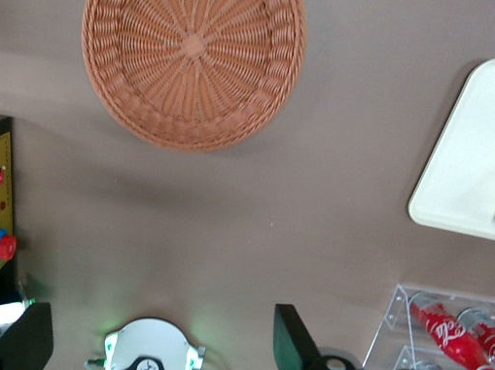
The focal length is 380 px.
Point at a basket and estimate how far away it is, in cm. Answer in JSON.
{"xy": [194, 33], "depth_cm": 53.1}
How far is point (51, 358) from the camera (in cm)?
79.5
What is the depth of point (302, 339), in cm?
11.9
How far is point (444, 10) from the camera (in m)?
0.513
